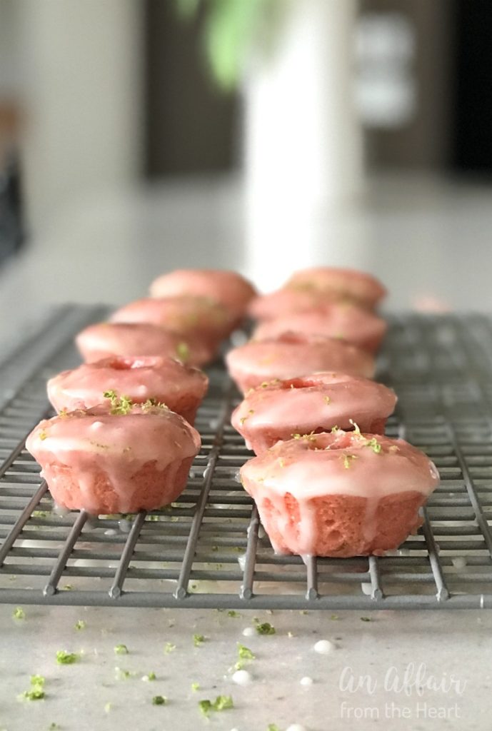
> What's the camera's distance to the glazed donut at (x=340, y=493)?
599 millimeters
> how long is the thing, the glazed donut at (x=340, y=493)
71 millimeters
